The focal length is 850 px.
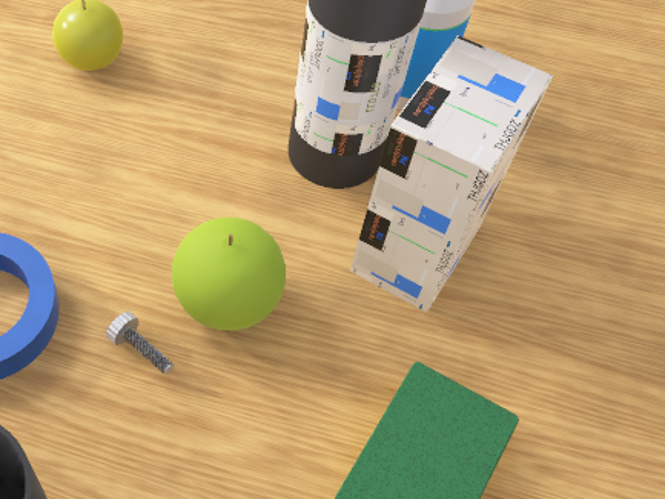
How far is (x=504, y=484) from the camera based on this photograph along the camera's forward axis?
1.841 ft

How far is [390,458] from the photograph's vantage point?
0.53 meters

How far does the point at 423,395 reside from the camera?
56.1 centimetres

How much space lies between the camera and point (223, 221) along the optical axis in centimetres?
56.5

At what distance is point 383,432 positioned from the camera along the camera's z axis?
1.780 ft

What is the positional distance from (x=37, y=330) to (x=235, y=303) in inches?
5.38

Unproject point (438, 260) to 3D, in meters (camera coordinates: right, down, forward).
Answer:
(0.068, 0.007, 0.575)

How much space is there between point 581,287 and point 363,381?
7.18 inches

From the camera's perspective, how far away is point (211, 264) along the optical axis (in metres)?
0.54

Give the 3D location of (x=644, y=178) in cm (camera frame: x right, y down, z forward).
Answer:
(24.2, -5.5, 72.2)

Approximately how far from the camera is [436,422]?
1.809ft

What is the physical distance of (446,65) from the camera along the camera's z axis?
539 mm

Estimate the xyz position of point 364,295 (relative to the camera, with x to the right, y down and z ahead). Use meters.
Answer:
(0.022, 0.034, 0.627)

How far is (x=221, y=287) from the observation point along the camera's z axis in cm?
54.2
